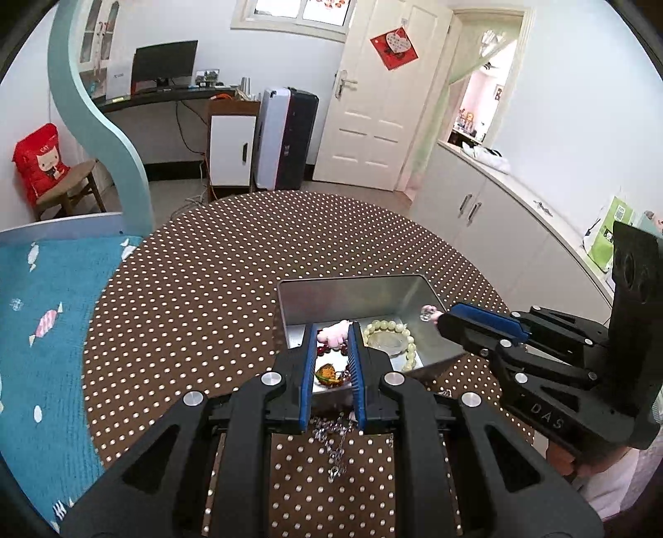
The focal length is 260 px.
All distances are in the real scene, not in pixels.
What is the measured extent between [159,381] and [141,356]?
3.2 centimetres

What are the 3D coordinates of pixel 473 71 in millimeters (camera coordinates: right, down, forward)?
(1219, -1671, 1433)

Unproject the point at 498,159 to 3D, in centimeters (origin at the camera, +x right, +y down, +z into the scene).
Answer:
(91.6, -58.5, 108.5)

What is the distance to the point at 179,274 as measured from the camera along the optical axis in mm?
259

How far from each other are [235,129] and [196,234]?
4.113ft

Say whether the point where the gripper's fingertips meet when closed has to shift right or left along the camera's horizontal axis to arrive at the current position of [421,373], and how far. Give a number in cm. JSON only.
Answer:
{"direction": "right", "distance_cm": 7.0}

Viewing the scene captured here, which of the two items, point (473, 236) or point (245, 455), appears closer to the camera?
point (245, 455)

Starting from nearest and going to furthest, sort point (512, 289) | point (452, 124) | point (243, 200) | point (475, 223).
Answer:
point (243, 200) < point (512, 289) < point (475, 223) < point (452, 124)

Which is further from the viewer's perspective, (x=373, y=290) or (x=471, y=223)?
(x=471, y=223)

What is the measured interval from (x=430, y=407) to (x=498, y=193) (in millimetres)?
1092

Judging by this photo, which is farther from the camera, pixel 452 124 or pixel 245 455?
pixel 452 124

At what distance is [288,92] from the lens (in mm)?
1303

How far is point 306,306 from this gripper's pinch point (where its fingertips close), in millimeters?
103

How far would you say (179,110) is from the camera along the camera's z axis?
1.472 meters

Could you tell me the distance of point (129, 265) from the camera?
9.61 inches

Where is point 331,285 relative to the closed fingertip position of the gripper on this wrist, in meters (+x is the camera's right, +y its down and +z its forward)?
(0.000, -0.019, 0.088)

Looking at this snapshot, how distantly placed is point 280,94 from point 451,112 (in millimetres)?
1738

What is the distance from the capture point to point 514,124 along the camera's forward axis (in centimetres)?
107.1

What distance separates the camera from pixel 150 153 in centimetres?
161.5

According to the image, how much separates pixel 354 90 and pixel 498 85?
3.973 m

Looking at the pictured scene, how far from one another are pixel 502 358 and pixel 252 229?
33.6cm

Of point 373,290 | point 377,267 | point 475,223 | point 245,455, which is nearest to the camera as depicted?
point 245,455

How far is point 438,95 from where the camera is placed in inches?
70.96

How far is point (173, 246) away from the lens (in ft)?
0.945

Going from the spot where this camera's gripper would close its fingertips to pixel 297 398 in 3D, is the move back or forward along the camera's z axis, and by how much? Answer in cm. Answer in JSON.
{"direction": "back", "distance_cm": 5.6}

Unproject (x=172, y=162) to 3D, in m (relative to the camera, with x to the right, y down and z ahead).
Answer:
(-1.361, -0.889, 1.738)

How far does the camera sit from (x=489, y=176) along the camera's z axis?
2.925 ft
